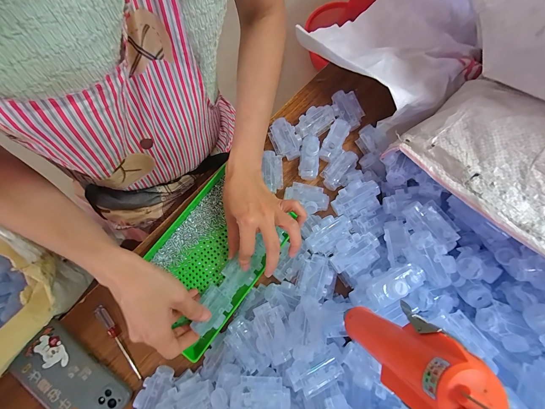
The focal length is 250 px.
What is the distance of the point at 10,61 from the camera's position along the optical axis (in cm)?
15.5

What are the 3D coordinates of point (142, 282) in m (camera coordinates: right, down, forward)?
(-0.140, 0.085, 0.266)

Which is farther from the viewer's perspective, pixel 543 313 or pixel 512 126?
pixel 512 126

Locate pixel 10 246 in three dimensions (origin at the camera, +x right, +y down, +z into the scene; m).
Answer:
(-0.317, 0.051, 0.298)

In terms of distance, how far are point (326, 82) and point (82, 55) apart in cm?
38.4

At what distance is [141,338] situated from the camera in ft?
0.875

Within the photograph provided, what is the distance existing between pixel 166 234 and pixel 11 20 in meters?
0.273

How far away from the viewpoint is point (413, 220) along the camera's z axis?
321mm

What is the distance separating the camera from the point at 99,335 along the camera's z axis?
366mm

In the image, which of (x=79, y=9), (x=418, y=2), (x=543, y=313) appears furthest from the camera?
(x=418, y=2)

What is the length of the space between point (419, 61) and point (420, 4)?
18.9cm

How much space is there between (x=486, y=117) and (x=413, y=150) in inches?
3.22

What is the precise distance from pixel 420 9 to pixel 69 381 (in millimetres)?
840

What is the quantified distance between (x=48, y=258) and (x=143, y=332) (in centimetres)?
17.5

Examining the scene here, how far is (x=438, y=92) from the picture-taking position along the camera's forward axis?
14.94 inches

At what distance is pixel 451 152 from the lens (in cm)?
29.8

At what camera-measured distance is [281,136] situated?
407 mm

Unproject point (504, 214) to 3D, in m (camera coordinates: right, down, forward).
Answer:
(0.244, 0.010, 0.259)

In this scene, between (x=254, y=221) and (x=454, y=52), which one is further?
(x=454, y=52)

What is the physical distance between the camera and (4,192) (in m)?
0.264

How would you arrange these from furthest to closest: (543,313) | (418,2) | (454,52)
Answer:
(418,2) > (454,52) > (543,313)

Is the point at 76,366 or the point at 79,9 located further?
the point at 76,366

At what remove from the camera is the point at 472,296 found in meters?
0.293
